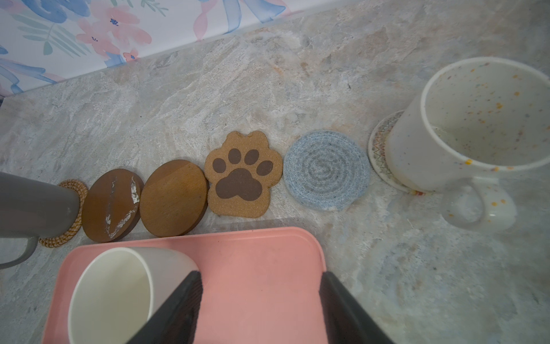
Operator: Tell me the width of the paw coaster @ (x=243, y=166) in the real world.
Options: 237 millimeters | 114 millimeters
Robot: 114 millimeters
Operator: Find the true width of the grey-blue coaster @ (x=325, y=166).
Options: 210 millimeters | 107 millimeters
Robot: 107 millimeters
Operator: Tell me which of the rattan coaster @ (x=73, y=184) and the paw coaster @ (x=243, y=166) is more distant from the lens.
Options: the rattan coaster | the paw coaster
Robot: the rattan coaster
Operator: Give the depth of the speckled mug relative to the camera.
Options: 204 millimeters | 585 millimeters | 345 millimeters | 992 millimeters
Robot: 204 millimeters
